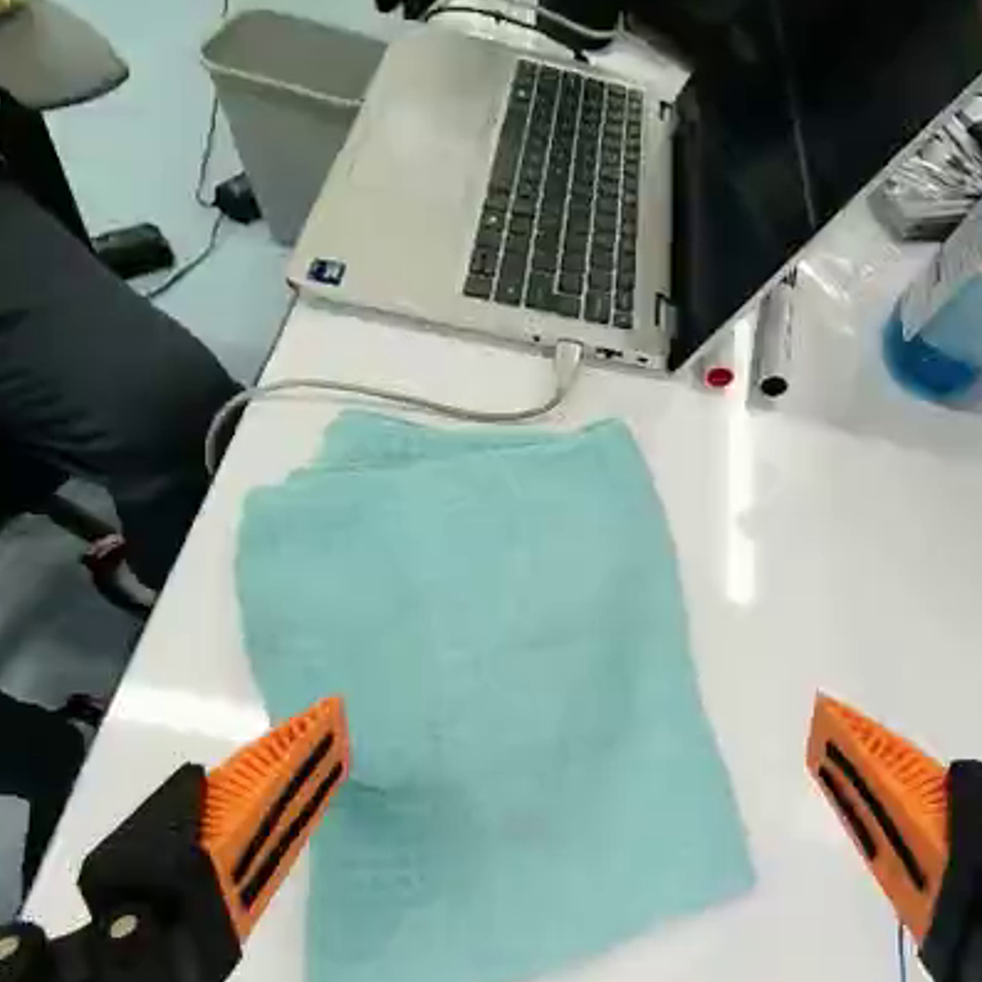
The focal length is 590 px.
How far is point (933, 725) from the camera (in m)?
0.30
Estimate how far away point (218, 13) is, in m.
1.74
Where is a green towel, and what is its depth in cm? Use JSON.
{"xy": [486, 661], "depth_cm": 24.0}
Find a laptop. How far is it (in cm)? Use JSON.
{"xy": [560, 201], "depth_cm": 39.7}
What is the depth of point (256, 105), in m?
1.09
